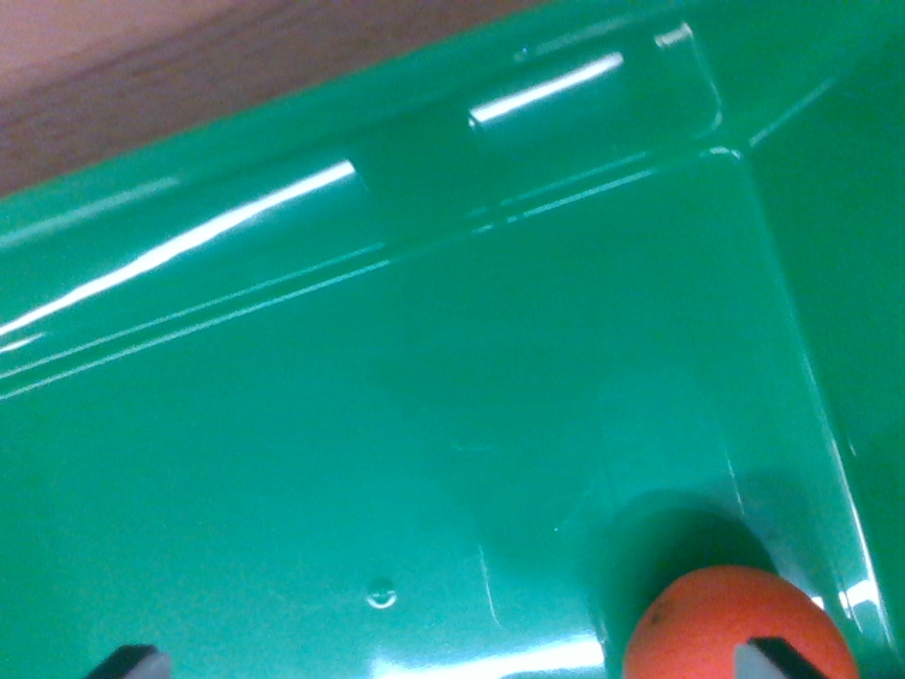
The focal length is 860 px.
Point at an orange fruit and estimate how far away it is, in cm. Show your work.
Location: (714, 624)
Edge pixels: (638, 622), (832, 622)
Span in pixels = 832 − 638 = 194 px
Real span ≈ 5.9 cm
Depth = focal length × real span ÷ span in pixels = 860 × 5.9 ÷ 194 = 26.2 cm
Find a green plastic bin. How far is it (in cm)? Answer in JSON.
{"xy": [424, 425], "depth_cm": 31.4}
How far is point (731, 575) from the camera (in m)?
0.28
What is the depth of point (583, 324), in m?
0.31
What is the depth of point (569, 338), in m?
0.31
